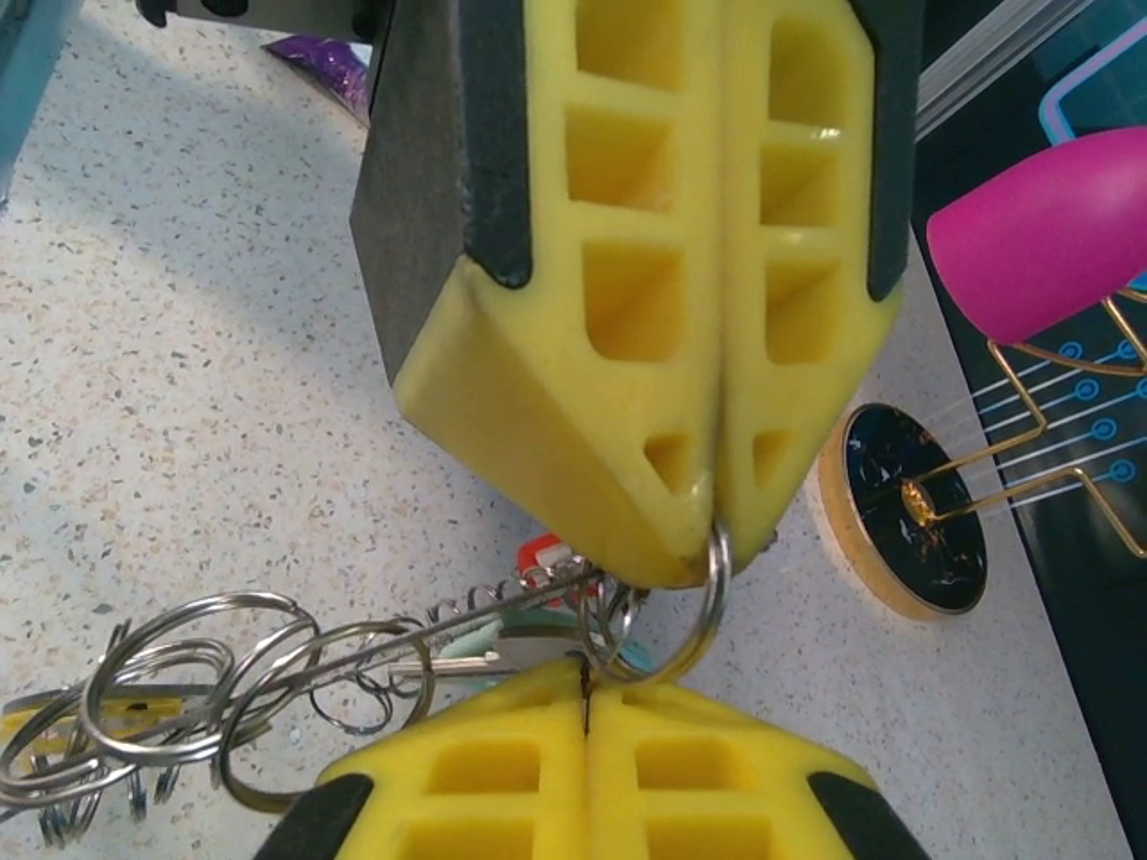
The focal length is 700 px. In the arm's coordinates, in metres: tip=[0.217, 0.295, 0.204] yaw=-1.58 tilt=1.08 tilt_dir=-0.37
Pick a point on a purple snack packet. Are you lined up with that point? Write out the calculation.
Purple snack packet: pixel (332, 63)
Where the gripper would land, going straight down: (270, 777)
Offset right in the picture: about -0.041 m, ignoring height (the point only appears right of the landing spot because of the viewpoint)
Offset up in the picture: about 0.335 m
Picture right, in the arm's axes = (cos(yaw), sin(yaw)) = (cos(-1.58), sin(-1.58)) = (-0.009, -1.000)
Picture up, in the arm's axes = (-sin(yaw), cos(yaw)) = (1.000, -0.009)
Move = offset right * picture right + offset up * picture up = -0.041 * (-0.009, -1.000) + 0.335 * (1.000, -0.009) = (0.335, 0.038) m
Target = tip + move = (0.217, 0.295) + (0.335, 0.038) = (0.552, 0.333) m
Distance to move = sqrt(0.335^2 + 0.038^2) = 0.337 m
Lined up (within 0.02 m)? 0.337 >= 0.02, so no
